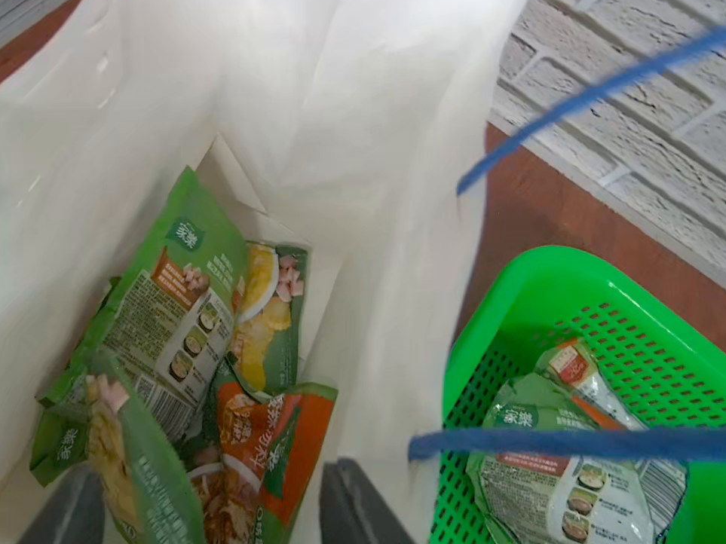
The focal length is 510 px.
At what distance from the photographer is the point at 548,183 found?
58.1cm

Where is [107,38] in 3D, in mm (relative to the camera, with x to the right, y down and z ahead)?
(-94, -81, 165)

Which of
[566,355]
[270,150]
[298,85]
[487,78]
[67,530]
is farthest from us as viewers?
[566,355]

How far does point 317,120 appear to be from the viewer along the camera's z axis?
256 mm

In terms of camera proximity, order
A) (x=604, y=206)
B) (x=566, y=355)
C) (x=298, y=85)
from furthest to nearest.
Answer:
(x=604, y=206), (x=566, y=355), (x=298, y=85)

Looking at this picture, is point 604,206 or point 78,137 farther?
point 604,206

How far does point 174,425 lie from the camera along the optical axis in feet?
0.987

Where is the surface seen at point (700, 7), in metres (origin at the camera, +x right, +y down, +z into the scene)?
(0.250, -0.195, 0.463)

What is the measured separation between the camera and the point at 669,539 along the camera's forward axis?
19.14 inches

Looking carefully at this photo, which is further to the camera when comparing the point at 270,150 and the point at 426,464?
the point at 270,150

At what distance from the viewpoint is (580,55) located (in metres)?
0.524

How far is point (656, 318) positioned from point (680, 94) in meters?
0.209

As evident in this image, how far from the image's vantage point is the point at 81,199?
0.196 metres

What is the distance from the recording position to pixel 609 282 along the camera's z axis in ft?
1.386

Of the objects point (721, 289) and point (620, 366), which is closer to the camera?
point (620, 366)

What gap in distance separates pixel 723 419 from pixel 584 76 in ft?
0.918

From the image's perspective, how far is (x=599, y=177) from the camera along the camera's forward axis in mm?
614

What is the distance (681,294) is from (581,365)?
0.624 ft

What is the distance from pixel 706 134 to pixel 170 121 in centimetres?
49.5

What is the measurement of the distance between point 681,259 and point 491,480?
1.139 ft

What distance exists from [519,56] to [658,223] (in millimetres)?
222

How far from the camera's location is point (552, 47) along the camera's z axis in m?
0.525

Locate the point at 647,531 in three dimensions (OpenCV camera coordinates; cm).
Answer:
(18.0, 16.0, 44.0)
